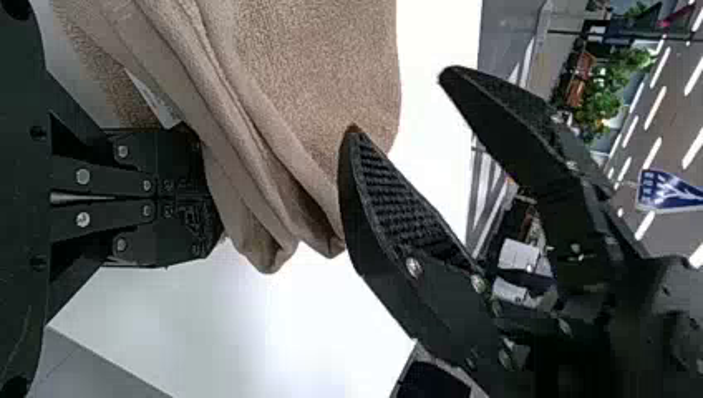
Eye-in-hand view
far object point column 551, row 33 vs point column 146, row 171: point column 551, row 33
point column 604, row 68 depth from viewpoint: 10398 millimetres
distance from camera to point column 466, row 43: 531 millimetres
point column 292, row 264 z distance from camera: 311 millimetres
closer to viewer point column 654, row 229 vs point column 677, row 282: point column 677, row 282
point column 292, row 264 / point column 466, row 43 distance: 424 millimetres
